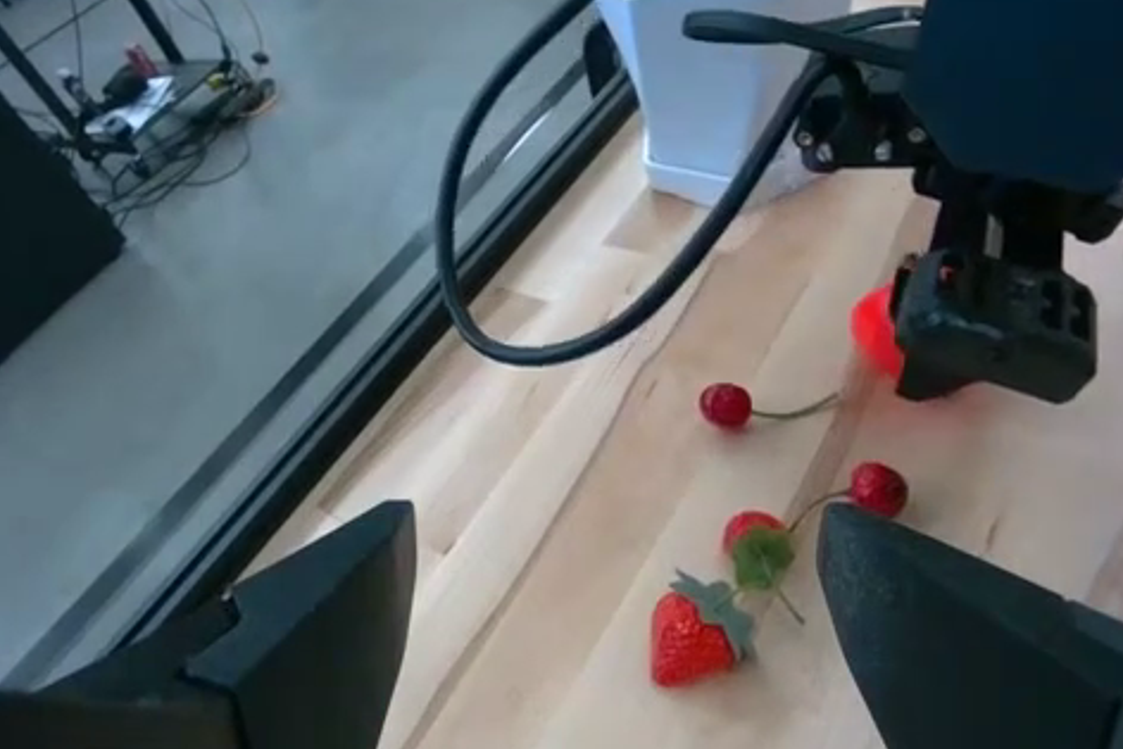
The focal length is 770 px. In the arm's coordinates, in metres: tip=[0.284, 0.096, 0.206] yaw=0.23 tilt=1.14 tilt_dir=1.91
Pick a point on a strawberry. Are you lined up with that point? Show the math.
Strawberry: pixel (695, 638)
Where the gripper would land if lowered vertically: below the picture
Offset right in the picture ≈ 0.004 m
Offset up in the picture ≈ 0.072 m
Picture right, in the arm's axes = (cos(yaw), sin(yaw)) = (cos(0.23), sin(0.23)) = (0.974, 0.228)
Picture up, in the arm's axes = (-sin(yaw), cos(yaw)) = (-0.228, 0.974)
Move = offset right × picture right + offset up × picture up = 0.004 × (0.974, 0.228) + 0.072 × (-0.228, 0.974) = (-0.013, 0.071) m
Goal = tip + move = (0.284, 0.096) + (-0.013, 0.071) = (0.271, 0.167) m
Length of the move = √((-0.013)² + 0.071²) = 0.072 m
Lined up (within 0.02 m)? 0.072 ≥ 0.02, so no
